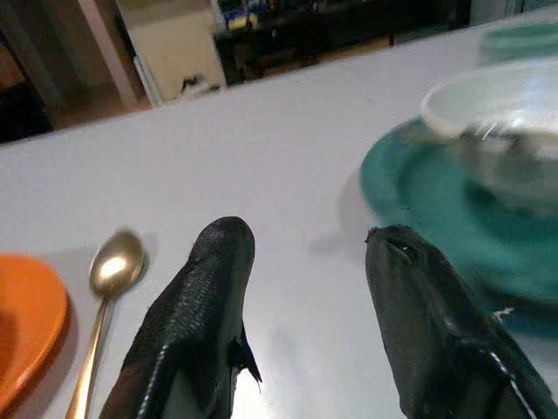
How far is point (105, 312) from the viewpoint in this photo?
24.4cm

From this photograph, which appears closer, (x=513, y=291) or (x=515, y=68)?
(x=513, y=291)

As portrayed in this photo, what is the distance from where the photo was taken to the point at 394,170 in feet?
0.896

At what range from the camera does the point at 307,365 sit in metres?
0.184

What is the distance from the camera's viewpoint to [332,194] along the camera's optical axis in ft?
1.006

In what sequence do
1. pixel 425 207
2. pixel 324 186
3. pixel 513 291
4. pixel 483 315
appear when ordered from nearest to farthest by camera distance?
pixel 483 315, pixel 513 291, pixel 425 207, pixel 324 186

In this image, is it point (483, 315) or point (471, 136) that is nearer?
point (483, 315)

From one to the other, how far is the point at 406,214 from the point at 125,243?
0.213 metres

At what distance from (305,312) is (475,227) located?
0.118 metres

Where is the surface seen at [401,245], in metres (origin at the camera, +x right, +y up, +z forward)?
(0.028, -0.008, 0.082)

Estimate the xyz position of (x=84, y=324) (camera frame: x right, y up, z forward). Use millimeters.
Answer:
(-133, -77, 243)

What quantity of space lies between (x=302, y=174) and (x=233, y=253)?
0.895ft

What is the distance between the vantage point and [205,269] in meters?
0.073

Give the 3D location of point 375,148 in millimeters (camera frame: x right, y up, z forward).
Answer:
(81, 53, 305)

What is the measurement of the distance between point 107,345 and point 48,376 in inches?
1.39

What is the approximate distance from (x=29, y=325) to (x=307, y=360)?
0.182 metres

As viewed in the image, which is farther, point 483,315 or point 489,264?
point 489,264

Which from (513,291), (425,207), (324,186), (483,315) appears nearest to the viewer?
(483,315)

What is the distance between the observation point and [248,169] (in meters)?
0.385

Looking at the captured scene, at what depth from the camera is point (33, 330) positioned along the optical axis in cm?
22.6

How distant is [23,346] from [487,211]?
0.981 feet

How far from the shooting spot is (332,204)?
0.295m

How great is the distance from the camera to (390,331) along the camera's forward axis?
8.6cm
